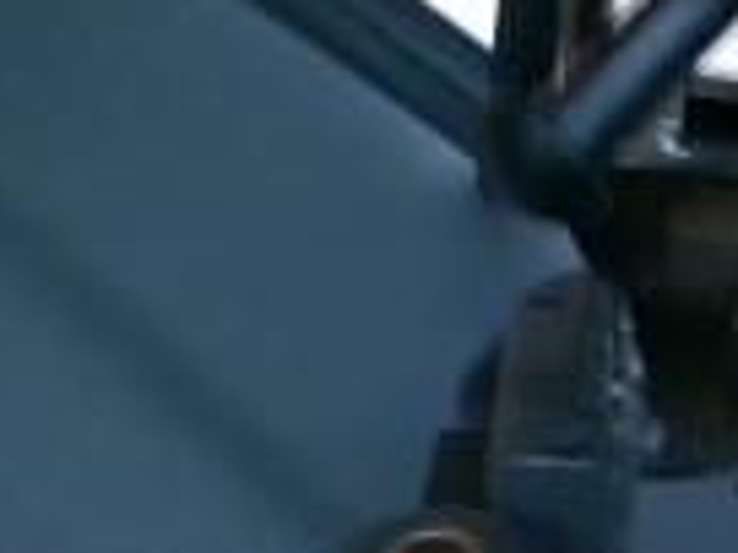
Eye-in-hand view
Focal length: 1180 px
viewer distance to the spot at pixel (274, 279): 10 inches
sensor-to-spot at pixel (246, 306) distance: 10 inches
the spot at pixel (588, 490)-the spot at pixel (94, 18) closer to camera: The spot at pixel (588, 490)
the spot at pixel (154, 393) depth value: 10 inches
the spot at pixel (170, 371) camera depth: 10 inches
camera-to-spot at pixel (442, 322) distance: 10 inches
